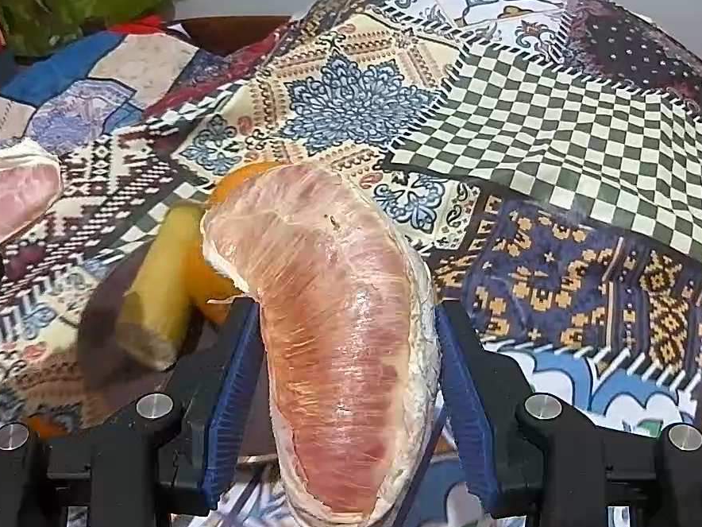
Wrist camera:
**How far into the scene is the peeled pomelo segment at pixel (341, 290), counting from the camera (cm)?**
Roughly 11.1 cm.

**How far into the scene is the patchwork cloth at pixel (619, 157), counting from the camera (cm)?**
Roughly 33.7 cm.

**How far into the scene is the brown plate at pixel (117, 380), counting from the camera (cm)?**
Roughly 22.1 cm.

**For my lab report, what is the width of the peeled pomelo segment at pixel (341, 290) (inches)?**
Close to 1.5 in.

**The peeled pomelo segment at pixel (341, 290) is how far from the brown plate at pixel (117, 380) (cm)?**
I'd say 17.6 cm.

